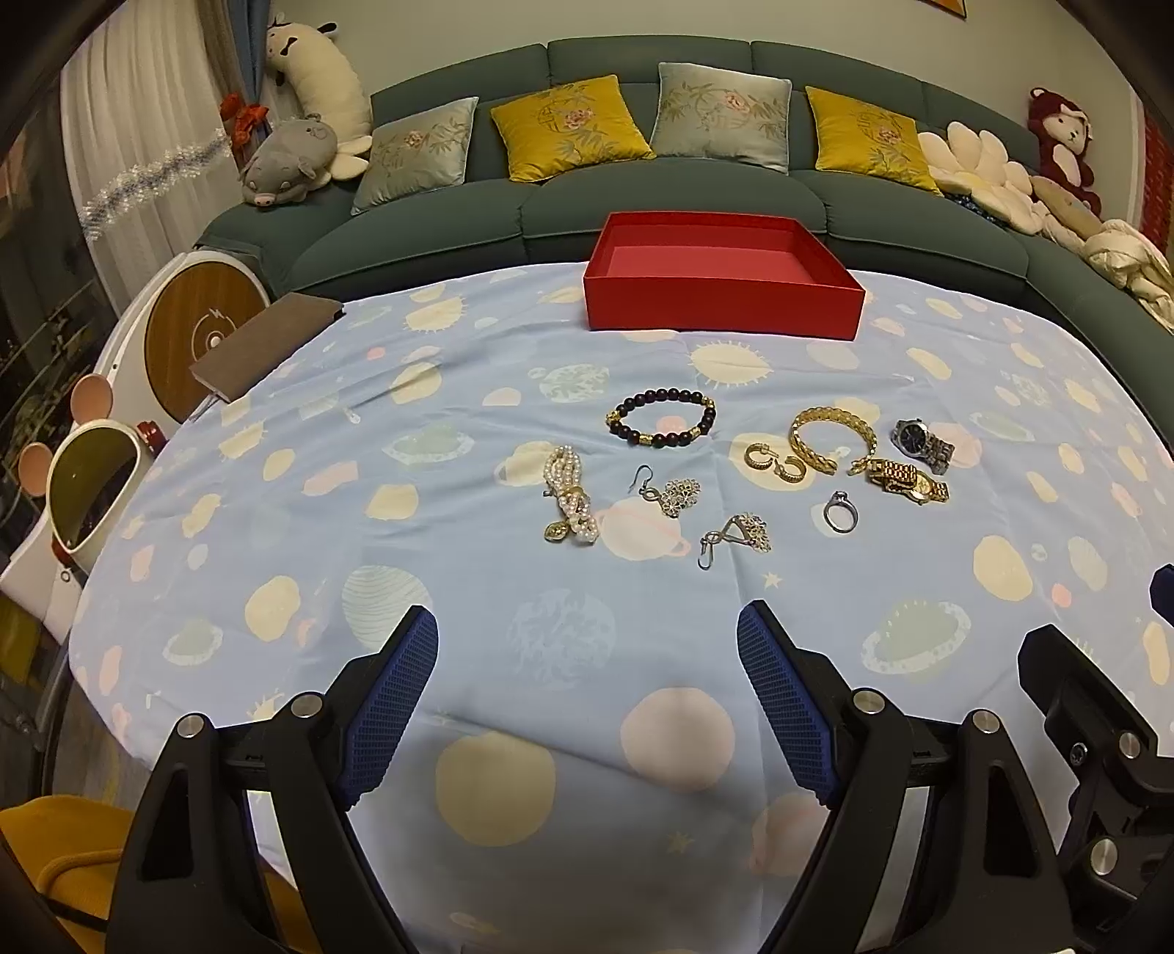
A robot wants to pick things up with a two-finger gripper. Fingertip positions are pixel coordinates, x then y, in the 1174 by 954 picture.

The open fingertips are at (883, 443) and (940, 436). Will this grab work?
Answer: No

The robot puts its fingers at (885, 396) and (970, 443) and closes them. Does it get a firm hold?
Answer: No

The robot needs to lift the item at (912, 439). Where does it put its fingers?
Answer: [[876, 420], [967, 468]]

